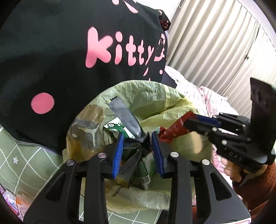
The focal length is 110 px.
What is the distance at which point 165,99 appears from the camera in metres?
0.204

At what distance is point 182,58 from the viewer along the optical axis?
5.161ft

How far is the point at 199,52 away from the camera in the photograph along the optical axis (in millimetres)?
1361

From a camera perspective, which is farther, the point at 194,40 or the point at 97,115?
the point at 194,40

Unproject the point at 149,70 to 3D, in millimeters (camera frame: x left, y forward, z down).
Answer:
(-63, 522, -206)

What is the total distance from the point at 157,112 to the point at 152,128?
0.037 metres

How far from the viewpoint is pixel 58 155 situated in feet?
0.490

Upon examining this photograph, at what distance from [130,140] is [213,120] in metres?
0.128

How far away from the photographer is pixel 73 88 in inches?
5.28

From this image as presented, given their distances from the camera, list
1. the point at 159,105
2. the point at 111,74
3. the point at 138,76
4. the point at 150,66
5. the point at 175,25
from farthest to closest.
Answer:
1. the point at 175,25
2. the point at 150,66
3. the point at 138,76
4. the point at 159,105
5. the point at 111,74

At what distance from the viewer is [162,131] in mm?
171

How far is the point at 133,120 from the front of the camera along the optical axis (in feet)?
0.398

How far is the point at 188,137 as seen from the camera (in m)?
0.195

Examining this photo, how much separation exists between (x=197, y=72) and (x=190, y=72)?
0.439 ft

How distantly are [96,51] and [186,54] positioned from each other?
73.07 inches

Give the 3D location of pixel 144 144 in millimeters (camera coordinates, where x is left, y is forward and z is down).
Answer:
(-9, 120, 40)

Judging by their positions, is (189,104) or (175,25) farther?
(175,25)

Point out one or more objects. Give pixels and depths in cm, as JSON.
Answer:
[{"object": "crumpled dark wrapper", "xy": [136, 141], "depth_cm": 11.7}]
